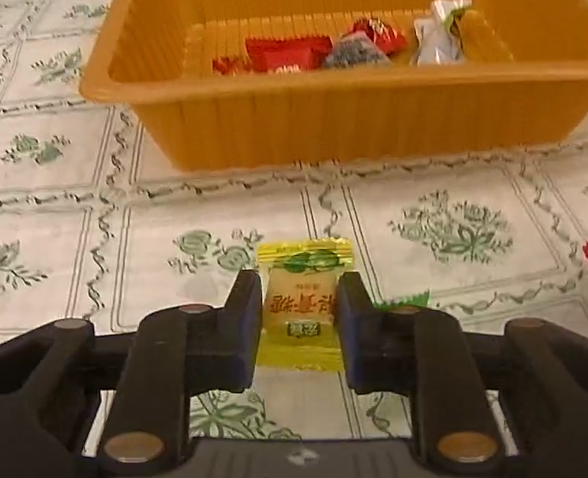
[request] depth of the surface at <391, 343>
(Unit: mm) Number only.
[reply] 100
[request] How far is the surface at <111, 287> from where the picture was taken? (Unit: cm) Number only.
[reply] 22.7
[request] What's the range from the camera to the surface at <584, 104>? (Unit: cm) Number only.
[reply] 25.4
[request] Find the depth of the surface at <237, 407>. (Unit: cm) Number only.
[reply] 19.1
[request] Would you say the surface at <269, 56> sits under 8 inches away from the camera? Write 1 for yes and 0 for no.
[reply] 0
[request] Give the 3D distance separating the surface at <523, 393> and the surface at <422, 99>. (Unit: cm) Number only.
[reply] 17.8
